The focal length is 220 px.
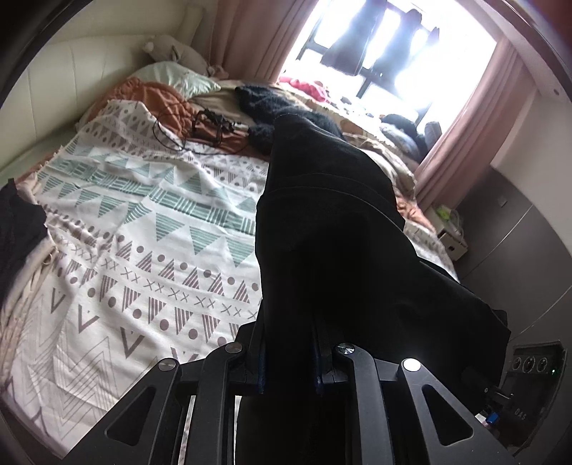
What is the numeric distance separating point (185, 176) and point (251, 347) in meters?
0.533

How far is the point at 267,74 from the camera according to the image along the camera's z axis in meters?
1.056

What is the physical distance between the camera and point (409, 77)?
57.15 inches

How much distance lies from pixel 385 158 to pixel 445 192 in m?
0.816

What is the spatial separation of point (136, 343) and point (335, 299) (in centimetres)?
28.0

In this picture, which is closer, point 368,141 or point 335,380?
point 335,380

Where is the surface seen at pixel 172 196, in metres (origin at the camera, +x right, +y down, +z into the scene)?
(-0.262, -0.119, 0.445)

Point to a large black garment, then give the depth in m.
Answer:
(329, 229), 0.090 m

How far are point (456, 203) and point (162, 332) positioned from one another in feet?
7.057

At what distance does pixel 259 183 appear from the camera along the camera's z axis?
24.20 inches

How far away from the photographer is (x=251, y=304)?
0.355 metres

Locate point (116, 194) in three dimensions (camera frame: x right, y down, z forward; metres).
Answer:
(-0.384, -0.122, 0.373)

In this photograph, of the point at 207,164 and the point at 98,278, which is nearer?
the point at 98,278

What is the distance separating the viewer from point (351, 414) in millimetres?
45

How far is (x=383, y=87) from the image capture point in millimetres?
1699

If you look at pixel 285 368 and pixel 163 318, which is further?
pixel 163 318

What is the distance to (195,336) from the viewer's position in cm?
27.5

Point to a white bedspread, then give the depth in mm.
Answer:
(143, 258), 319 mm

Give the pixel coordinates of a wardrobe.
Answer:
[518,250]

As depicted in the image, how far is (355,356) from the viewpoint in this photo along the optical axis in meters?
0.069
